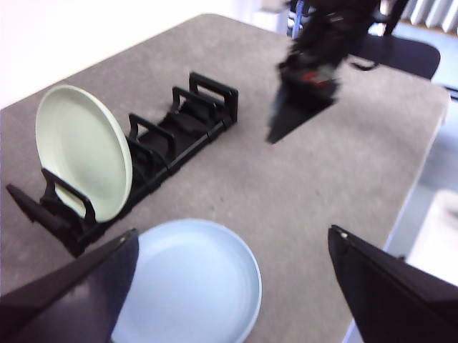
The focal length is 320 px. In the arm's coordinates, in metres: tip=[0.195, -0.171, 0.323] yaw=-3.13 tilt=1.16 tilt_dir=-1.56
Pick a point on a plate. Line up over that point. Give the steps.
Plate: at (81, 143)
Going straight down, the gripper lands: below the image
Error right in the image ≈ -0.223 m
Error up in the image ≈ 0.300 m
Image right, in the arm's axes = (cos(yaw), sin(yaw)) = (cos(-3.13), sin(-3.13)) = (-1.000, -0.012)
Image up, in the arm's axes = (-sin(yaw), cos(yaw)) = (0.012, -1.000)
Move = error right × image right + error up × image up = -0.223 × (-1.000, -0.012) + 0.300 × (0.012, -1.000) = (0.227, -0.297) m
New position = tip + move = (0.195, -0.171) + (0.227, -0.297) = (0.422, -0.468) m
Distance to move = √(0.227² + (-0.297)²) = 0.374 m
Lined up before the move (within 0.02 m)? 0.374 ≥ 0.02, so no
